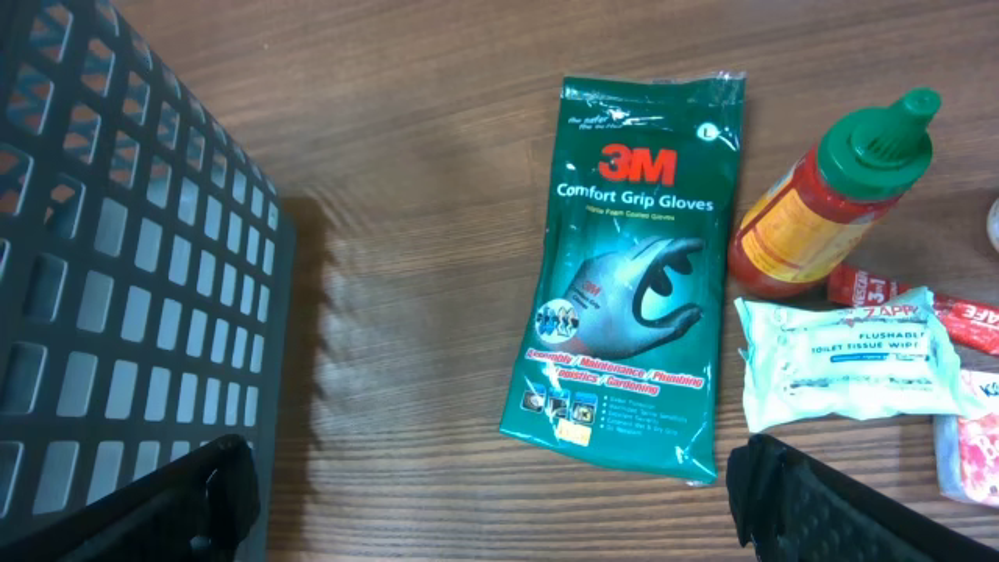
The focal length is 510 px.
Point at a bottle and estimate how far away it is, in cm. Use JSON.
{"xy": [803, 227], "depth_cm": 26.1}
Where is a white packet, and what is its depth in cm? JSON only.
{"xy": [862, 364], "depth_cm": 29.6}
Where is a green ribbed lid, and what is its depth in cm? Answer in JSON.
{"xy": [876, 149], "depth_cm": 21.0}
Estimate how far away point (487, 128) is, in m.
0.435
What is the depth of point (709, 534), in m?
0.315
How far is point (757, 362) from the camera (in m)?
0.314
